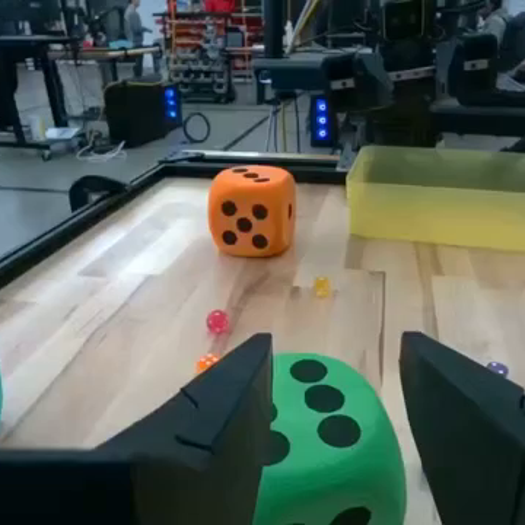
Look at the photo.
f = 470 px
[request] in gripper frame, up/down to the green die located at (333, 483) in millimetres? Just the number. Positive means up.
[reply] -76
[request] Still short of the orange die located at (253, 191) after the jaws advance 900 millimetres straight ahead? True or false?
[reply] false
[request] Figure out the distance from the fingertips to the yellow tray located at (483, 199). In millimetres, please. Just the number.
[reply] 441
[request] Relative to the hand, does the orange die located at (253, 191) fall on the left or right?
[reply] left
[request] How far in front of the end effector tip, along its axis, is the green die located at (333, 483) in millimetres? Just the number.
[reply] 37
